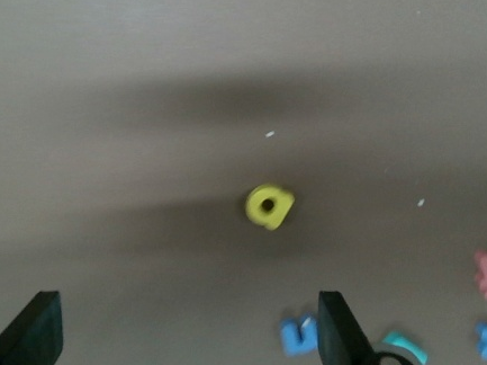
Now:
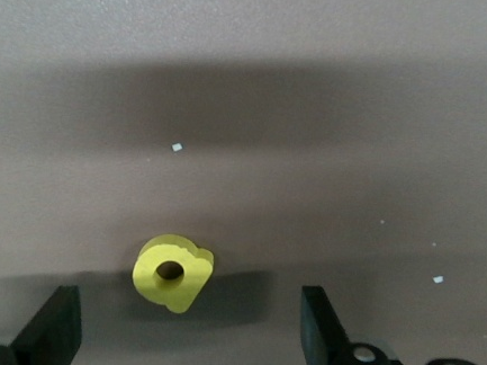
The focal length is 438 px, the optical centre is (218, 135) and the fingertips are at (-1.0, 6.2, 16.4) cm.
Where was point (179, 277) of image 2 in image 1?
[273, 208]
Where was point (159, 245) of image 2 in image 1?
[262, 189]
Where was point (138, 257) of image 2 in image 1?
[253, 193]
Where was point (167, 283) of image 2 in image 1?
[265, 212]
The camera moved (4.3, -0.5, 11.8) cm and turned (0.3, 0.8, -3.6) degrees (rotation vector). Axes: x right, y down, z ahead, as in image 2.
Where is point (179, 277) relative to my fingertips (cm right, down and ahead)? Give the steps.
In image 1: (273, 208)
Lens distortion: small
With the camera's turn undone = (273, 208) rotated by (-0.3, -0.8, 3.6) degrees = (262, 213)
Disparity in x = 262 − 179 = 83 px
Pixels from centre = 262 − 218 = 44 px
Depth = (focal length × move right − pixels from centre × move ahead) ÷ disparity = (438 × 4.3 − 44 × 11.8) ÷ 83 = (1883.4 − 519.2) ÷ 83 = 1364.2 ÷ 83 = 16.4 cm
Right of the camera = (x − centre x) × depth ÷ focal length = (179 − 218) × 16.4 ÷ 438 = -1.5 cm
Down from the camera = (y − centre y) × depth ÷ focal length = (277 − 135) × 16.4 ÷ 438 = 5.3 cm
Offset = (right, down, depth) − fingertips = (-1.5, 5.3, 16.4) − (-1.0, 6.2, 16.4) = (-0.5, -0.9, 0.0) cm
Between the fingers? yes
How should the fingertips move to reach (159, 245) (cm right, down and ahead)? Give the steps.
In image 1: (262, 189)
Lens distortion: small
With the camera's turn undone = (262, 189) rotated by (-0.3, -0.8, 3.6) degrees = (252, 194)
Disparity in x = 252 − 159 = 93 px
Pixels from centre = 252 − 218 = 34 px
Depth = (focal length × move right − pixels from centre × move ahead) ÷ disparity = (438 × 4.3 − 34 × 11.8) ÷ 93 = (1883.4 − 401.2) ÷ 93 = 1482.2 ÷ 93 = 15.9 cm
Right of the camera = (x − centre x) × depth ÷ focal length = (159 − 218) × 15.9 ÷ 438 = -2.1 cm
Down from the camera = (y − centre y) × depth ÷ focal length = (245 − 135) × 15.9 ÷ 438 = 4.0 cm
Offset = (right, down, depth) − fingertips = (-2.1, 4.0, 15.9) − (-1.0, 6.2, 16.4) = (-1.1, -2.2, -0.5) cm
Between the fingers? no
